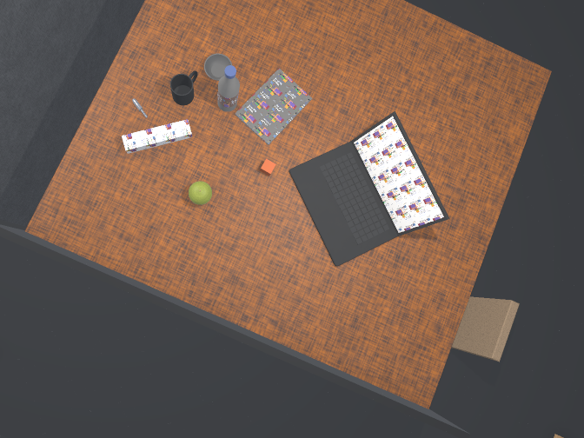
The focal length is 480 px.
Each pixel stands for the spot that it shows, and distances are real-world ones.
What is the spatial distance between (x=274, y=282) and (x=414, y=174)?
1.657 feet

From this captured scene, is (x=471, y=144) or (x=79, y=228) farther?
(x=471, y=144)

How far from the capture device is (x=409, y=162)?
4.456 feet

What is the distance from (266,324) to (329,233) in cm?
33.0

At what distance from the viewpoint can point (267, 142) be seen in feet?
4.806

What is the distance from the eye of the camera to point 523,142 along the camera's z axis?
1618mm

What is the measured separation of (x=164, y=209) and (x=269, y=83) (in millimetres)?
505

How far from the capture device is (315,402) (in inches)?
91.78

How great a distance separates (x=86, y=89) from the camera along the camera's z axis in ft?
6.098

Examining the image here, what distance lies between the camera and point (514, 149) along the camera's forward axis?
5.282 ft

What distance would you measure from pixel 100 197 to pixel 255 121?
0.516 meters

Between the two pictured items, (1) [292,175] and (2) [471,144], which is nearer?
(1) [292,175]

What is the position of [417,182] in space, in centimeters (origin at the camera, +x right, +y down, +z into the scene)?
(34.7, -10.0, 136.3)

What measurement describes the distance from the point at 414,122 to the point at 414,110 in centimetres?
3.8

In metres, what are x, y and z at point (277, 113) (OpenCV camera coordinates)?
(-0.045, -0.325, 1.481)

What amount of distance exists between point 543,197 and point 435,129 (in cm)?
140.8

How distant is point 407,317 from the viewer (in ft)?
4.869

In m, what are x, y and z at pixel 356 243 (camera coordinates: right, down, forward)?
(0.194, 0.075, 1.472)

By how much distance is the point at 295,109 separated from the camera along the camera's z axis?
149.2 centimetres

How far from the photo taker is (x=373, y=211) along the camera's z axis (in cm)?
149.2

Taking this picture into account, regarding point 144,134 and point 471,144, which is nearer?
point 144,134
